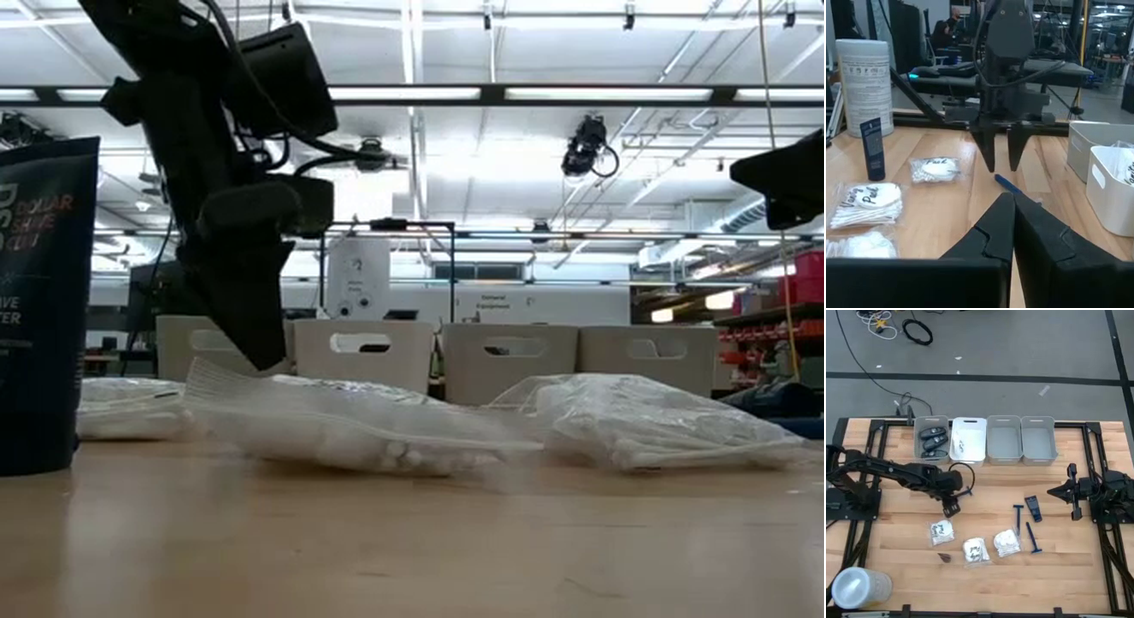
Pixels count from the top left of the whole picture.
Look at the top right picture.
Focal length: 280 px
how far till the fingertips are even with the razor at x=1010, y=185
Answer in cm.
about 32.2 cm
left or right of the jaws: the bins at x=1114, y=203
right
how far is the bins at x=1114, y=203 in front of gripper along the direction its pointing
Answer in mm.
about 219 mm
